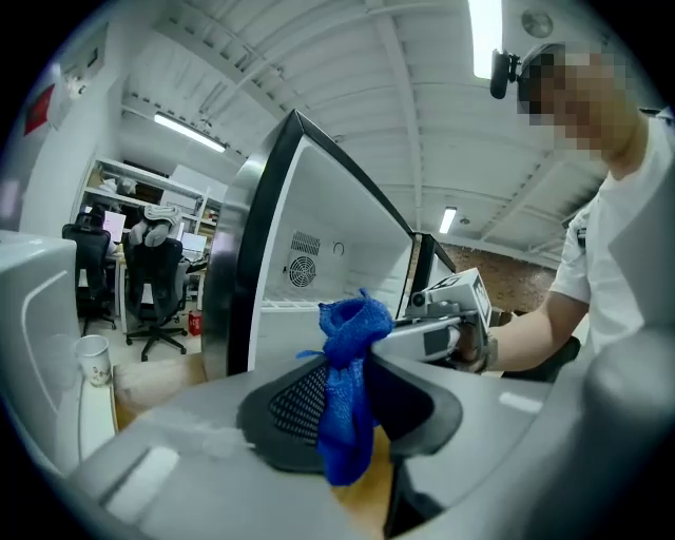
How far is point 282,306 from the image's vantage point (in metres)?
0.207

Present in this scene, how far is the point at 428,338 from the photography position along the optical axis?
119mm

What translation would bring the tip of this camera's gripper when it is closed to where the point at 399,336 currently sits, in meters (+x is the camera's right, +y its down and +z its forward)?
(0.035, -0.005, 0.004)

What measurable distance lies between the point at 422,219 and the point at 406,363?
4235 millimetres

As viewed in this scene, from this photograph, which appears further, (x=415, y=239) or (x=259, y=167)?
(x=415, y=239)

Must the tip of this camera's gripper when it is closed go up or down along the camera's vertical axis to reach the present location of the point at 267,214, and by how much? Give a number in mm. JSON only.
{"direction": "up", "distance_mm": 107}

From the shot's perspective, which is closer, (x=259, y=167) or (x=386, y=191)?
(x=259, y=167)

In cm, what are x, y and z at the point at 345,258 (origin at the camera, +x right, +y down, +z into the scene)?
(0.8, -5.0, 53.5)

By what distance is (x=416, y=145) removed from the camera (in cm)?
153.5

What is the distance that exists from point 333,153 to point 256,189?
0.360 feet

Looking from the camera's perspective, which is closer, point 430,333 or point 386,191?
point 430,333

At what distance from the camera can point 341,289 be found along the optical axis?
54.0 cm

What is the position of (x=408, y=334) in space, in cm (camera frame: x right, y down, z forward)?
(5.1, 4.8, 11.6)

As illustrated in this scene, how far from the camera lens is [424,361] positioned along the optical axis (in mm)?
117

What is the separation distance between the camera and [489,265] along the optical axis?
300.1 cm

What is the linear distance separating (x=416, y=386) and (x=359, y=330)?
0.163 ft

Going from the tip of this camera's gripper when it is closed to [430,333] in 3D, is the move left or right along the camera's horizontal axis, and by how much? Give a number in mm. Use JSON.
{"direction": "right", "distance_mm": 66}

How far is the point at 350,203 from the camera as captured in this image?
271mm

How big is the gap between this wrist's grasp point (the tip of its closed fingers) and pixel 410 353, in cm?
4.7

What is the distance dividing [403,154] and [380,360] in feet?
8.659

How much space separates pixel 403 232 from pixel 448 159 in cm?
238.1

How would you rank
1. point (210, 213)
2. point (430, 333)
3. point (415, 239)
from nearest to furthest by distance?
point (430, 333) < point (415, 239) < point (210, 213)

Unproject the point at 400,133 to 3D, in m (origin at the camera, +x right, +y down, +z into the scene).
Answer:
(0.708, -1.749, 1.535)

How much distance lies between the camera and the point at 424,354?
0.117 meters

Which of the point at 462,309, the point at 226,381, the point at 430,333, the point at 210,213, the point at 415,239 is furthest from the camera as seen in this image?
the point at 210,213

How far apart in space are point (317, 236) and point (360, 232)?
0.119 m

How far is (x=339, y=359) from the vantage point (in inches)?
4.06
